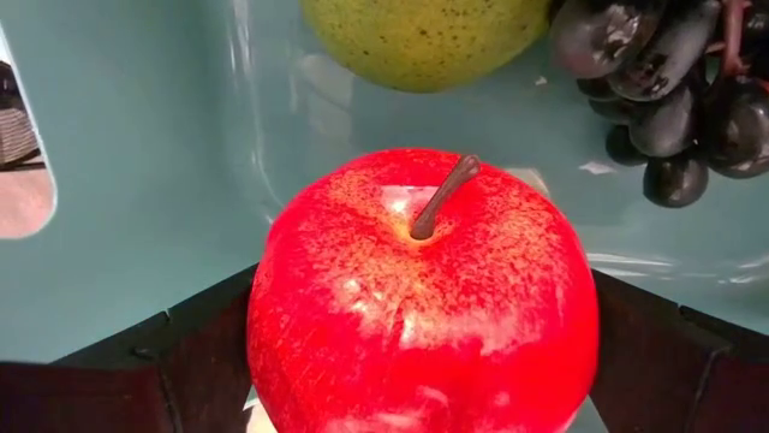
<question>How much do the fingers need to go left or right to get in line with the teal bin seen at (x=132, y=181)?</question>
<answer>93 millimetres left.</answer>
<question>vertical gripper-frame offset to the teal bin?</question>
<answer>About 20 millimetres up.</answer>
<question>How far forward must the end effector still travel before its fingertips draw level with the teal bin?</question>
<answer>Still 29 millimetres.</answer>
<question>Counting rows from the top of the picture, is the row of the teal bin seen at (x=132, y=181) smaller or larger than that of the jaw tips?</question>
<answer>The row number is smaller for the teal bin seen at (x=132, y=181).</answer>
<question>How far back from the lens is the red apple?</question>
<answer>It's 70 millimetres away.</answer>
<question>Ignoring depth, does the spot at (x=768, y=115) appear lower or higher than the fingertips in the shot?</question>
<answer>The spot at (x=768, y=115) is higher in the shot.</answer>
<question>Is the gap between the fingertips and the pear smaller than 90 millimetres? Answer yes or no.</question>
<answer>yes</answer>
